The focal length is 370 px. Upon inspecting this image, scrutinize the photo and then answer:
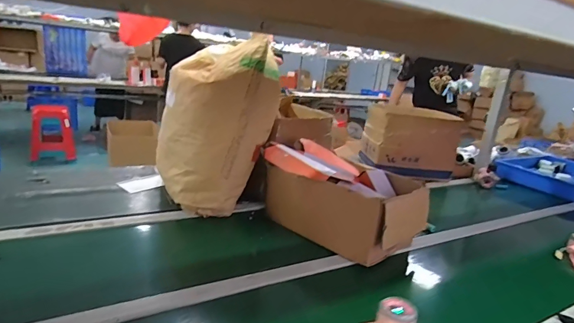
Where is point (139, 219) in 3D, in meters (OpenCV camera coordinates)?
(-0.364, 0.145, 0.905)

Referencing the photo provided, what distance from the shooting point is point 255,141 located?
0.998 meters

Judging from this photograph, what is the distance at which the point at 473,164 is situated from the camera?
1685mm

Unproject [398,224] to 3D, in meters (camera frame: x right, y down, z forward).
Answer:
(0.280, 0.158, 0.928)

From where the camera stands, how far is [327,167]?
983mm

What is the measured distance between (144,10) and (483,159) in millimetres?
1496

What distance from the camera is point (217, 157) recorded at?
36.10 inches

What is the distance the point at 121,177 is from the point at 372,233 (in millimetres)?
837

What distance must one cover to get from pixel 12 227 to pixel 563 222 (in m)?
1.985

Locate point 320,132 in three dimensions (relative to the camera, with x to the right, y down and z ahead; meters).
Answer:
(0.108, -0.094, 1.196)

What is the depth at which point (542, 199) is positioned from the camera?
165.0 cm

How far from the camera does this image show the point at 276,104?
101.1 centimetres

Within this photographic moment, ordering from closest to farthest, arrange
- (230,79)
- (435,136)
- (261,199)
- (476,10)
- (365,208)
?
(365,208) < (230,79) < (261,199) < (435,136) < (476,10)

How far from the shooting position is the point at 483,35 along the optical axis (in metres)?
1.609

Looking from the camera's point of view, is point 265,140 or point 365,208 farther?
point 265,140

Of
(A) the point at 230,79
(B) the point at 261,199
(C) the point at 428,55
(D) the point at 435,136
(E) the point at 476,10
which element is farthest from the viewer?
(C) the point at 428,55

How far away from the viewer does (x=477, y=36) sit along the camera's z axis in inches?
64.88

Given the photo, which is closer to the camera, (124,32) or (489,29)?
(124,32)

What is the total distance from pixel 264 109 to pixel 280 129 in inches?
4.64

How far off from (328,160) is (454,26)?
1052mm

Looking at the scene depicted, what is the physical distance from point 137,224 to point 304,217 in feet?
1.335

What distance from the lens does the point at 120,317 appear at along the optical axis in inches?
23.67

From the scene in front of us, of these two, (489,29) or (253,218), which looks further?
(489,29)
